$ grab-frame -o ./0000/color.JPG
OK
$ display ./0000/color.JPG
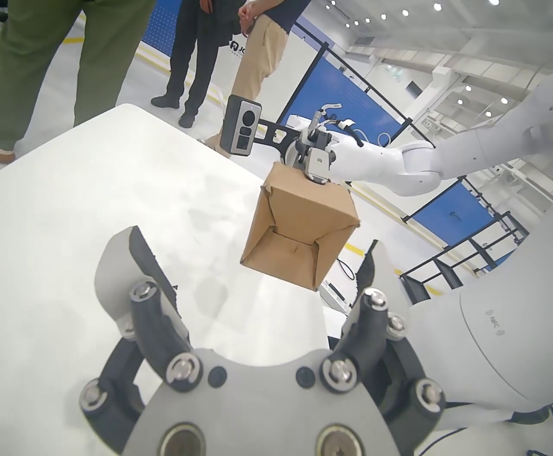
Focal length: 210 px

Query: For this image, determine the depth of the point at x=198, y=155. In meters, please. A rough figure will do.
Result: About 0.5 m.
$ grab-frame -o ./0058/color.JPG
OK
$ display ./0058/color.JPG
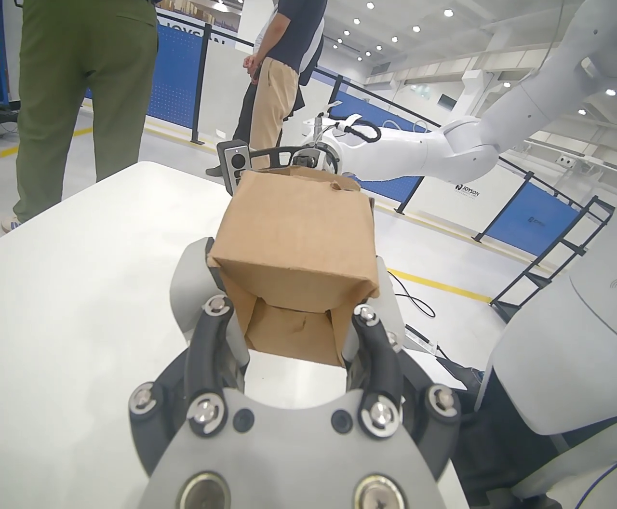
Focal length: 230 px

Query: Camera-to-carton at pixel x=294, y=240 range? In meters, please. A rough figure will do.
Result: About 0.1 m.
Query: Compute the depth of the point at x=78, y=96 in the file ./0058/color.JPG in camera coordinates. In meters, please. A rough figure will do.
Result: About 0.7 m.
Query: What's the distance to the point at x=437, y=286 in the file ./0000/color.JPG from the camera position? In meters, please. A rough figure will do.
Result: About 2.6 m.
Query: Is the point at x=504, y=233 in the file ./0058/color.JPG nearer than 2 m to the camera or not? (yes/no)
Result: No.
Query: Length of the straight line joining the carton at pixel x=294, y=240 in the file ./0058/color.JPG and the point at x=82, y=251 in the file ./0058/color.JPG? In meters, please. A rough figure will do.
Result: About 0.3 m.
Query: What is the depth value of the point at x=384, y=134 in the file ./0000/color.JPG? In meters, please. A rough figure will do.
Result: About 2.9 m.
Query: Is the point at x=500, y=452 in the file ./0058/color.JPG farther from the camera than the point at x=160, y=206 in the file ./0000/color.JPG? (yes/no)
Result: Yes.
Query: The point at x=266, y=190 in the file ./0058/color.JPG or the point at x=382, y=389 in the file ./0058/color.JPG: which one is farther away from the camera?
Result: The point at x=266, y=190 in the file ./0058/color.JPG.
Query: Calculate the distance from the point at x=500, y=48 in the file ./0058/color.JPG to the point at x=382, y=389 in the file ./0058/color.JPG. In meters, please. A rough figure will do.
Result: About 6.1 m.
